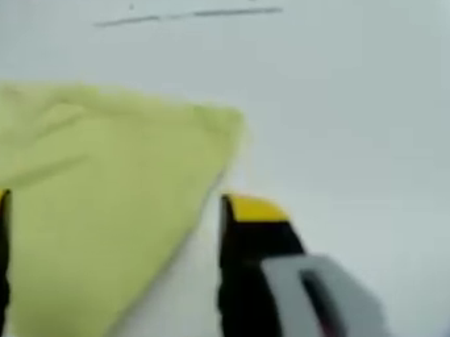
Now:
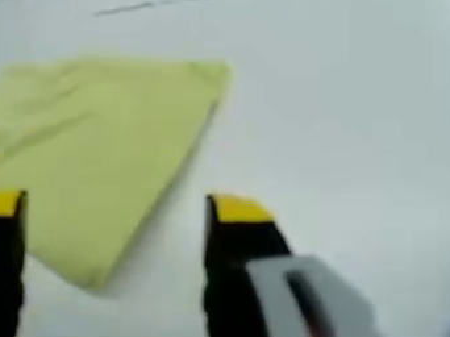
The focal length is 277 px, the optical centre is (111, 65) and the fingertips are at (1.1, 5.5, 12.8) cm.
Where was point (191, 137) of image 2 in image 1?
[197, 202]
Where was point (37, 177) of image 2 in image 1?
[28, 219]
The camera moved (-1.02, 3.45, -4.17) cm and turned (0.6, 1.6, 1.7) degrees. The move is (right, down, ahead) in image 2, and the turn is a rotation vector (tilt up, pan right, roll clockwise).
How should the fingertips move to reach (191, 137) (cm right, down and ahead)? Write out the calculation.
Same point in image 1: (197, 202)
Lens distortion: too large to triangulate
Depth ≈ 18.7 cm
Right of the camera ≈ 5.7 cm
Down from the camera ≈ 5.1 cm
From the fingertips = (right, down, depth) − fingertips = (5.7, 5.1, 18.7) − (1.1, 5.5, 12.8) = (4.6, -0.4, 5.9) cm
Between the fingers? no
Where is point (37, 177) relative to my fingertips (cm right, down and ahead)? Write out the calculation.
Same point in image 1: (28, 219)
Lens distortion: too large to triangulate
Depth ≈ 21.9 cm
Right of the camera ≈ -6.4 cm
Down from the camera ≈ 9.6 cm
From the fingertips = (right, down, depth) − fingertips = (-6.4, 9.6, 21.9) − (1.1, 5.5, 12.8) = (-7.5, 4.1, 9.1) cm
Between the fingers? no
